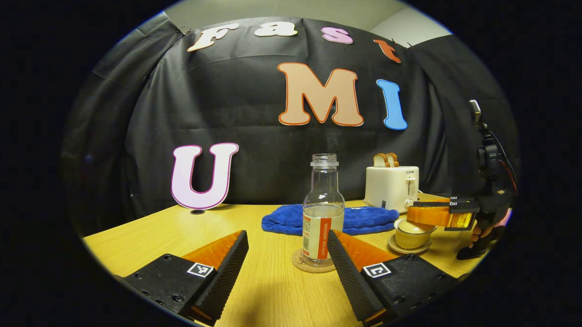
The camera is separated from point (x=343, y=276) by 7.9 cm.
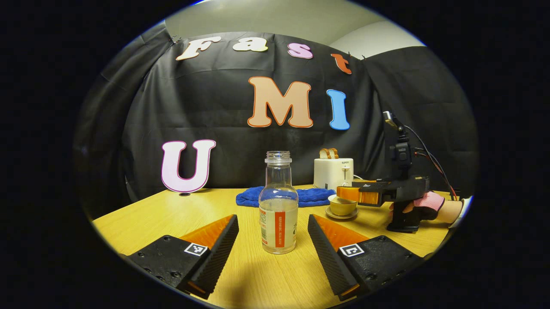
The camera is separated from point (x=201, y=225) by 25.7 cm.
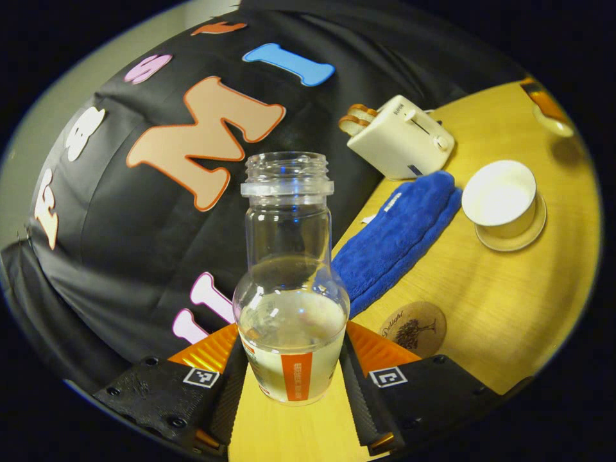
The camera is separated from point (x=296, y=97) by 44.1 cm.
